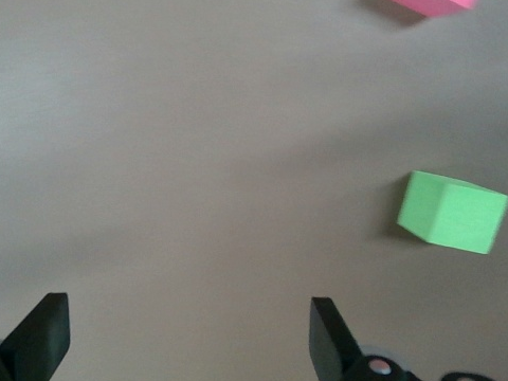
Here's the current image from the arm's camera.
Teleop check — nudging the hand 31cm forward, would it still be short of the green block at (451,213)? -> No.
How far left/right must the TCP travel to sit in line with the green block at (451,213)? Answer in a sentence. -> The arm's lateral step to align the jaws with the green block at (451,213) is 8.8in right.
